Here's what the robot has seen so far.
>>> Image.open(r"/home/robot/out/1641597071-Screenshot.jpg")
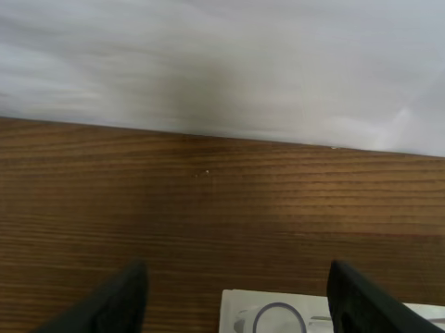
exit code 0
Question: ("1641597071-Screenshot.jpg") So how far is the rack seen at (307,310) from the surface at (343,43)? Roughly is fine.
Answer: 18 cm

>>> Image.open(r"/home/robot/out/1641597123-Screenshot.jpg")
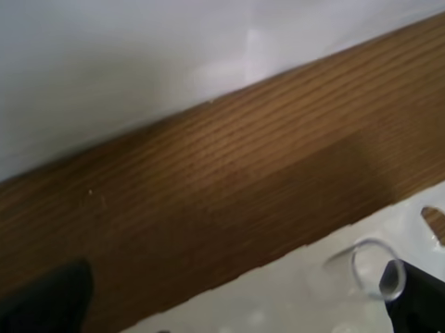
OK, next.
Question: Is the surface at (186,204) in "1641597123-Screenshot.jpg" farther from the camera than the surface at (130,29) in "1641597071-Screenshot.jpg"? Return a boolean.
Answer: true

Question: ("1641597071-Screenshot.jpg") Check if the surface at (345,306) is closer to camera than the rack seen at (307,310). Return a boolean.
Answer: true

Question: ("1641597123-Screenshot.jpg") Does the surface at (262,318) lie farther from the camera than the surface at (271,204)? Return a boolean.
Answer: false

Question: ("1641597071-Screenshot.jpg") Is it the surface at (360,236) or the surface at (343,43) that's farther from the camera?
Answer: the surface at (360,236)

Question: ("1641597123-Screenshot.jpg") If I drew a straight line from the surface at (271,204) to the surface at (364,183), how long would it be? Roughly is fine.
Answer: 7 cm

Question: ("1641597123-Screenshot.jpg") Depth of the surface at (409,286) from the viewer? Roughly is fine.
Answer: 8 cm

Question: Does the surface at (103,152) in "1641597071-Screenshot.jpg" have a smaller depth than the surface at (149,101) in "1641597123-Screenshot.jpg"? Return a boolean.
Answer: false

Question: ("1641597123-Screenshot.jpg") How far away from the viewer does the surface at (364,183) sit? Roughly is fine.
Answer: 22 cm

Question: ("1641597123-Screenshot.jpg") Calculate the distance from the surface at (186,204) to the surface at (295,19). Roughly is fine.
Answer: 15 cm

